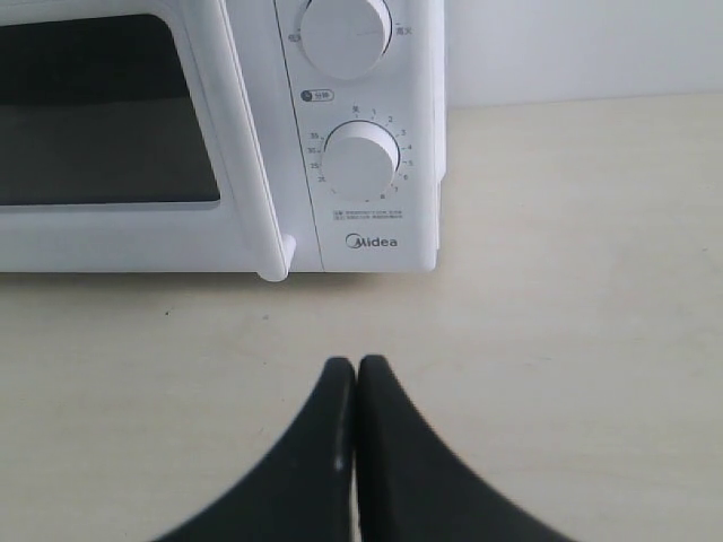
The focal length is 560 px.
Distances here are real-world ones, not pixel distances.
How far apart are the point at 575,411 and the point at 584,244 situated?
0.156 meters

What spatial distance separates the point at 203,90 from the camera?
0.305 metres

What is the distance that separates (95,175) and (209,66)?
0.155 meters

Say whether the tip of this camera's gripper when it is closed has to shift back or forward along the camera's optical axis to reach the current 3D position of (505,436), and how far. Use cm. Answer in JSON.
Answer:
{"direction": "forward", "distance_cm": 18.0}

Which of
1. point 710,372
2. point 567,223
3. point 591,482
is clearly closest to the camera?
point 591,482

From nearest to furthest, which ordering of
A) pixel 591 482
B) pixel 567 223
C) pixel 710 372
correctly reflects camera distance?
pixel 591 482 → pixel 710 372 → pixel 567 223

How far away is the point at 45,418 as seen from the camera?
349 mm

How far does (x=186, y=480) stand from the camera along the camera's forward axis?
0.991ft

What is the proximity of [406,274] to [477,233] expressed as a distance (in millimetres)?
76

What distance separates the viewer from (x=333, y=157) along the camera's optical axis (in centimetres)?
32.5

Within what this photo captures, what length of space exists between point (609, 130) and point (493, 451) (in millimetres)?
396

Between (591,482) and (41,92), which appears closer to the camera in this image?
(591,482)

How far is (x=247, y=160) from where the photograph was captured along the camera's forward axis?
1.042 feet

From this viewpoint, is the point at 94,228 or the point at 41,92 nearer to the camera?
the point at 41,92

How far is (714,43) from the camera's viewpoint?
0.569 m

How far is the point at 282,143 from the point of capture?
33.9 centimetres

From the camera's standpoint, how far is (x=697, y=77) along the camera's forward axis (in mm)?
592

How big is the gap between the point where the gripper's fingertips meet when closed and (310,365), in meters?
0.243

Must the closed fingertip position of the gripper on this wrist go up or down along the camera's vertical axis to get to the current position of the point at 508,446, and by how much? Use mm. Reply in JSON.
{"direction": "down", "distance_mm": 73}

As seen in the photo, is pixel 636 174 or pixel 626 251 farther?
pixel 636 174

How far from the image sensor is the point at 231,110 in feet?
0.961

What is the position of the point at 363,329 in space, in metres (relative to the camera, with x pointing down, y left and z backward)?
(0.055, -0.002, -0.378)

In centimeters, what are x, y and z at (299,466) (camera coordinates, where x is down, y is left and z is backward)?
(2.9, 0.8, -7.5)

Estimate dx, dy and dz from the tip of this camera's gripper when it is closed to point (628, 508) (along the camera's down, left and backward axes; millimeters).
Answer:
(90, -126, -142)

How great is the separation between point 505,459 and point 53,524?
0.776ft

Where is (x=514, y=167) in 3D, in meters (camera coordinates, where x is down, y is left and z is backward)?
(-0.076, -0.146, -0.528)

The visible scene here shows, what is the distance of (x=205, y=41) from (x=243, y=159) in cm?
6.8
